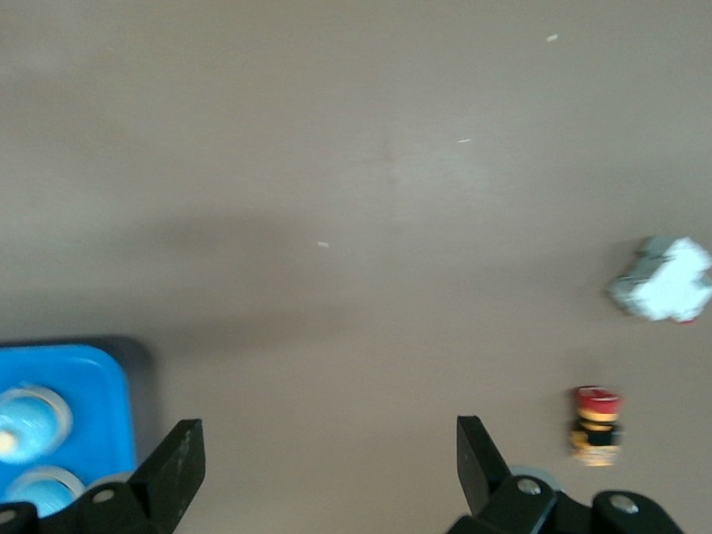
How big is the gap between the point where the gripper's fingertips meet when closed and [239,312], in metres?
0.27

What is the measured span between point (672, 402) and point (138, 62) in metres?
0.65

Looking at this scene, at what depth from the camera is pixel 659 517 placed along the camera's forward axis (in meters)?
0.09

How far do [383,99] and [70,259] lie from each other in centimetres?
32.1

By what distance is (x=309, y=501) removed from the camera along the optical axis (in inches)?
17.67

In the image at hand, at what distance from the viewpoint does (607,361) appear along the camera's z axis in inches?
18.21

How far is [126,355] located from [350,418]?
0.745 ft

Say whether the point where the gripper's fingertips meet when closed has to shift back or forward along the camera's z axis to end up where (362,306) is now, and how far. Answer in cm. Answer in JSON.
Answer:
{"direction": "forward", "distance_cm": 26.1}

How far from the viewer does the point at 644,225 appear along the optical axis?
444mm

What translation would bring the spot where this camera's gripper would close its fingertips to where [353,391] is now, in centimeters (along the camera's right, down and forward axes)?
(0.5, 6.4, 27.2)

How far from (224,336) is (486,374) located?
0.884 feet

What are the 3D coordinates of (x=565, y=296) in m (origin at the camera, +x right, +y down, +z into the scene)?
(0.216, 0.029, 0.446)

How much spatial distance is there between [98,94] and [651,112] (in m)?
0.52

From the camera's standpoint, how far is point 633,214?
0.44 m

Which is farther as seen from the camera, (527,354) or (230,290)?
(527,354)

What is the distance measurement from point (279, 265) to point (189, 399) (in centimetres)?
16.0

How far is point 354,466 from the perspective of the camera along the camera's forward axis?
44.8 cm

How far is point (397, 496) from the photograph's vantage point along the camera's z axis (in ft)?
1.50

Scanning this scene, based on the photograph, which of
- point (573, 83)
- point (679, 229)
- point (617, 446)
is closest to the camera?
point (573, 83)

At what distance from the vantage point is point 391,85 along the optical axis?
397mm

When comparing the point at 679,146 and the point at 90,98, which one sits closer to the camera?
the point at 90,98

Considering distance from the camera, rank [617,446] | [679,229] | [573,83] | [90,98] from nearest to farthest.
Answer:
[90,98] < [573,83] < [679,229] < [617,446]

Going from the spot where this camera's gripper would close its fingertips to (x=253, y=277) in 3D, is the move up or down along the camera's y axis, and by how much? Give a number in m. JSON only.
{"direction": "up", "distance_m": 0.051}

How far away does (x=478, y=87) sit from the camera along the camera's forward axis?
40.5 cm

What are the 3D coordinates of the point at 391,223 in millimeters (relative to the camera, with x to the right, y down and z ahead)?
(31, -44, 416)

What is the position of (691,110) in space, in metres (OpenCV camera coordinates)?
(0.336, -0.160, 0.431)

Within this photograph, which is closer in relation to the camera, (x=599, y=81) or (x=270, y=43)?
(x=270, y=43)
